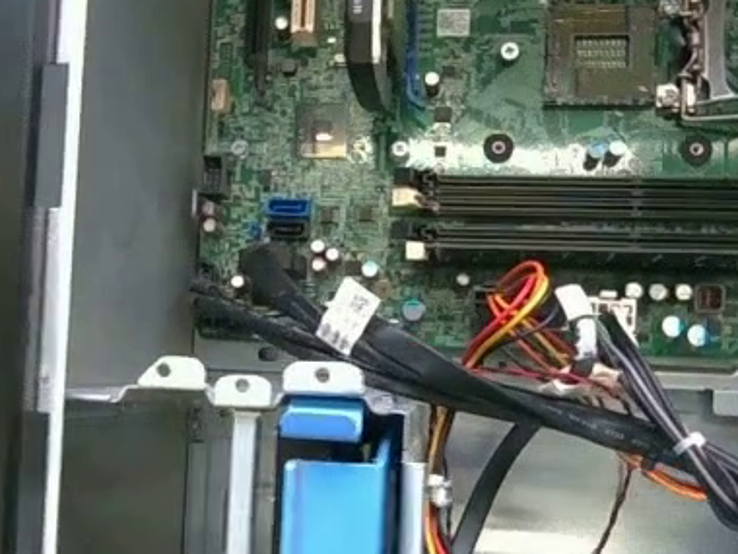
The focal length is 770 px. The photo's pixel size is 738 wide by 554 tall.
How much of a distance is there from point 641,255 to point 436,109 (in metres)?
0.099

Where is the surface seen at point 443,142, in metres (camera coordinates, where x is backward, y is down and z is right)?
(-0.316, -0.053, 0.030)

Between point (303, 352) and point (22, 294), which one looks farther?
point (303, 352)

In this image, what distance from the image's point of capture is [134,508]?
0.260m

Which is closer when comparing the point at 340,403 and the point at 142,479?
the point at 340,403

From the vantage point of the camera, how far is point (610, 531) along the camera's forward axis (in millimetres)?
305

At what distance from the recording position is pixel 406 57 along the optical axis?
0.307 metres

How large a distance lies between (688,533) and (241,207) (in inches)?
8.78

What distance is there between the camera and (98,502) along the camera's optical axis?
23.2 cm

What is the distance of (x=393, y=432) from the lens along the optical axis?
0.175 metres

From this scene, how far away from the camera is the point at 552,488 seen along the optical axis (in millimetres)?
310

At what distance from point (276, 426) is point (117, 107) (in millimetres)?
115

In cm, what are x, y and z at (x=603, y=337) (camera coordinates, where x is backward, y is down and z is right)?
(-25.8, 2.0, 7.7)

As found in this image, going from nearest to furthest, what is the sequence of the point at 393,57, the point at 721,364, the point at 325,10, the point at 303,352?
the point at 303,352
the point at 393,57
the point at 721,364
the point at 325,10

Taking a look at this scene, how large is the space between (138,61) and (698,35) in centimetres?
20.7

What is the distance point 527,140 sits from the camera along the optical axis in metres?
0.313

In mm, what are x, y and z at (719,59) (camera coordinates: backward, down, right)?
(-302, -81, 131)

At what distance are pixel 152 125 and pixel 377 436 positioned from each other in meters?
0.145

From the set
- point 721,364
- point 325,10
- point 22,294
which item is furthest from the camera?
point 325,10

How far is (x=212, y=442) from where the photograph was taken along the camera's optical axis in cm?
32.1

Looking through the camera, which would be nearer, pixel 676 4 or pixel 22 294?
pixel 22 294

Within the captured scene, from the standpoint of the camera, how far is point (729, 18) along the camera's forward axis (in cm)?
31.0

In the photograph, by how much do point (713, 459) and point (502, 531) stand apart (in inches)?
3.94
